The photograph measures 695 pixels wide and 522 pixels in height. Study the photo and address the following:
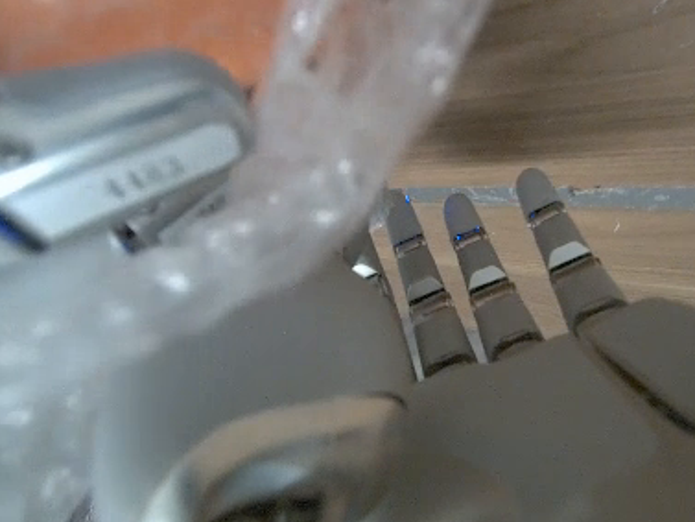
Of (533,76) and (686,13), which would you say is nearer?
(686,13)

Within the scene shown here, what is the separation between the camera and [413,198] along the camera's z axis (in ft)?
0.905

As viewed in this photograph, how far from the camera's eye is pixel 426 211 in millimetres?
283

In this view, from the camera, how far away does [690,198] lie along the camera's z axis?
18.1 cm

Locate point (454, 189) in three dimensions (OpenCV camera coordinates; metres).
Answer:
(0.067, -0.041, 0.249)

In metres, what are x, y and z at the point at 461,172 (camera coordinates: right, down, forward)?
(0.067, -0.047, 0.232)

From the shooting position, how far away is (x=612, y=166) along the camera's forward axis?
185 mm

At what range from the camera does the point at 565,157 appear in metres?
0.192

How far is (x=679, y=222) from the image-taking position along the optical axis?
7.80 inches

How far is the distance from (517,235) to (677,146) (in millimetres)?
111

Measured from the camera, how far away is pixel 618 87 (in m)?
0.151

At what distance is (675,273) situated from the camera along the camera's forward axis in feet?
0.772

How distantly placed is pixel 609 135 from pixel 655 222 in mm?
69

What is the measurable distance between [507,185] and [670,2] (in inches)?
4.42

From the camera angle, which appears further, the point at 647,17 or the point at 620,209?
the point at 620,209

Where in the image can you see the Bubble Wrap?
[306, 163]

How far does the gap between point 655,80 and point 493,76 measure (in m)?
0.061
